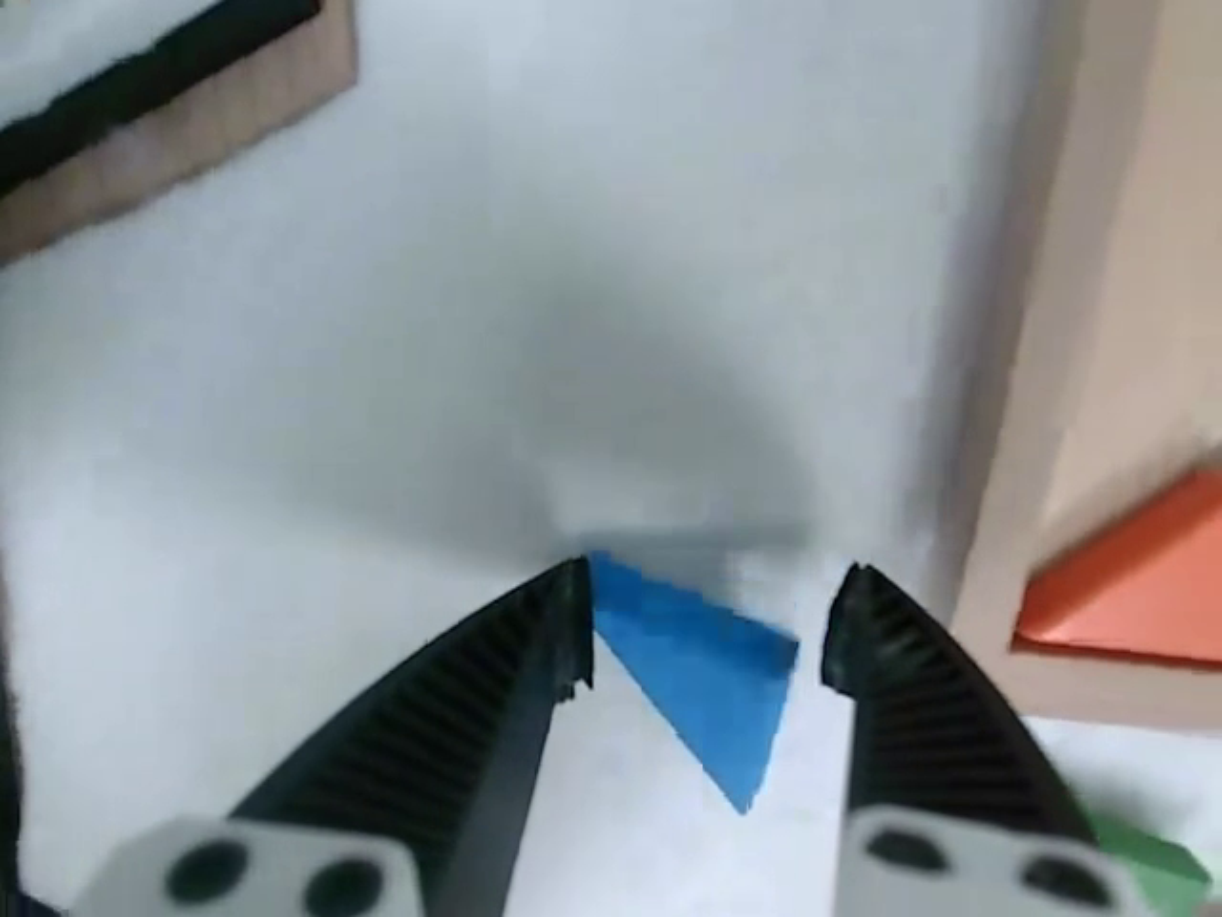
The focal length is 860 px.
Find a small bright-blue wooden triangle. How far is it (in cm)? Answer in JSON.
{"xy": [697, 660], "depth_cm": 11.9}
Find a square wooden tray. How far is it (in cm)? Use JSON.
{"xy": [1079, 287], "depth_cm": 11.7}
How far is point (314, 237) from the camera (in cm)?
10.9
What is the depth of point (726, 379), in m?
0.12
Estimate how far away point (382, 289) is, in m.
0.11
